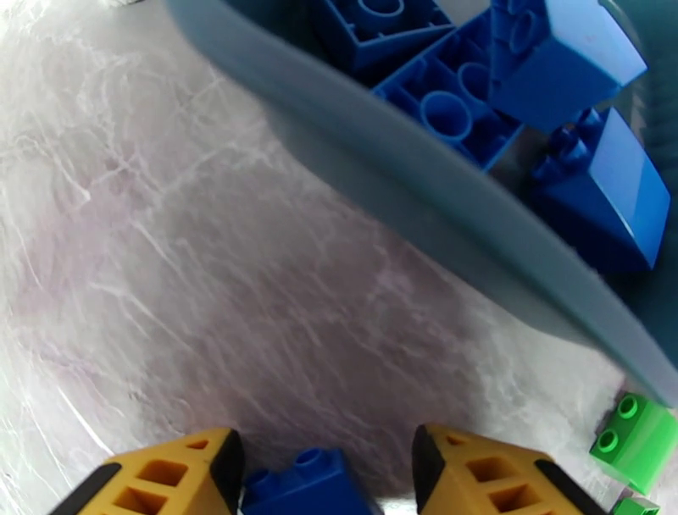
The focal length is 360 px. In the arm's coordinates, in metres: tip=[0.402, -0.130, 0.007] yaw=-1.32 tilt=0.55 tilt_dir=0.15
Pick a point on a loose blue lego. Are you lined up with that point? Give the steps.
Loose blue lego: at (309, 488)
Where the gripper would land: (337, 440)
Offset right in the picture ≈ -0.008 m
Offset up in the picture ≈ -0.008 m
Picture right, in the arm's axes = (cos(yaw), sin(yaw)) = (cos(-1.32), sin(-1.32)) = (0.248, -0.969)
Picture up, in the arm's axes = (-sin(yaw), cos(yaw)) = (0.969, 0.248)
Move = offset right × picture right + offset up × picture up = -0.008 × (0.248, -0.969) + (-0.008) × (0.969, 0.248) = (-0.010, 0.006) m
New position = tip + move = (0.402, -0.130) + (-0.010, 0.006) = (0.392, -0.124) m
Distance to move = √((-0.010)² + 0.006²) = 0.012 m
Lined up (within 0.02 m)? 0.012 < 0.02, so yes
